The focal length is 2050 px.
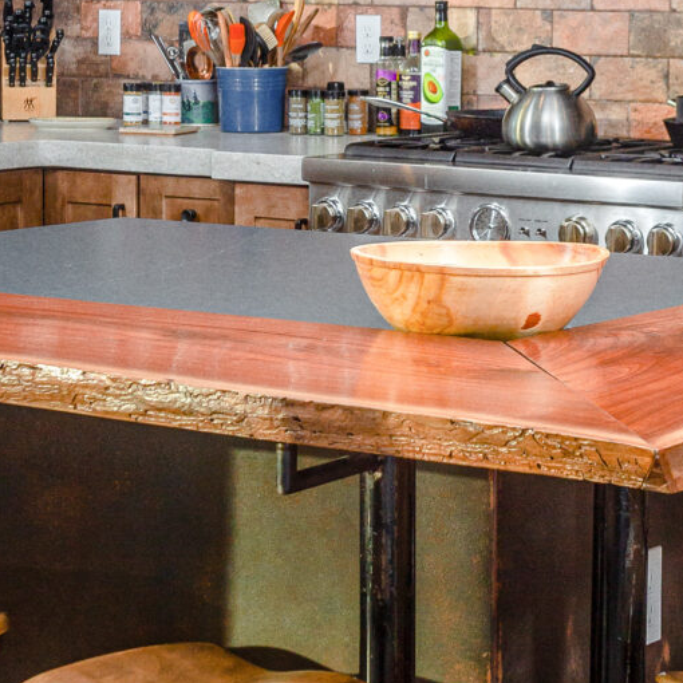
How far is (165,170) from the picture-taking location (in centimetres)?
508

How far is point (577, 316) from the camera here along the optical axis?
2.51 m

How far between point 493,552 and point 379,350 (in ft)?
0.89

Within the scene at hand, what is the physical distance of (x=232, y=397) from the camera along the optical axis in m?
1.86

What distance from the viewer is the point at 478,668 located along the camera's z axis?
2210 mm

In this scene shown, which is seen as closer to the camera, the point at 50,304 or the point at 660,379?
the point at 660,379

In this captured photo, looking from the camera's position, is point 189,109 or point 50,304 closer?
point 50,304

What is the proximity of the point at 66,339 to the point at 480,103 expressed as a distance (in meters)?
3.50

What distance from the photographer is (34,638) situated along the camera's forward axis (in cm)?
254

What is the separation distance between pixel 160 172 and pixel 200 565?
278cm

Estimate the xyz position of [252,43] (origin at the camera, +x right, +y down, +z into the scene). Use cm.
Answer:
(-24, -81, 551)

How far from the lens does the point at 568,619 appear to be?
2.33m

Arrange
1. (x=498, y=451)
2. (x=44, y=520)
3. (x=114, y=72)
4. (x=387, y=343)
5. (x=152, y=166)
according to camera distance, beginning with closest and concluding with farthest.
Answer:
(x=498, y=451) → (x=387, y=343) → (x=44, y=520) → (x=152, y=166) → (x=114, y=72)

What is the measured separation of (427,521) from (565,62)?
3.28 m

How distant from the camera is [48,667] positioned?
252 cm

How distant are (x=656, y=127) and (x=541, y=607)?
10.2 feet

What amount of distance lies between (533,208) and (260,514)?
2337 millimetres

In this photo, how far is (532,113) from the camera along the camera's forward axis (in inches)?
187

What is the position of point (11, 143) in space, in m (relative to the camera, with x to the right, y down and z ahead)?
(-0.83, -0.50, 5.11)

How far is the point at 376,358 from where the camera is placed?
2028 mm

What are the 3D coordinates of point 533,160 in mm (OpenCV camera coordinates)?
(434, -410, 4639)

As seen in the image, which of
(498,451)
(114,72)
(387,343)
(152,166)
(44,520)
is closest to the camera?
(498,451)

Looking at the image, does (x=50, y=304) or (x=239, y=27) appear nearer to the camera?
(x=50, y=304)
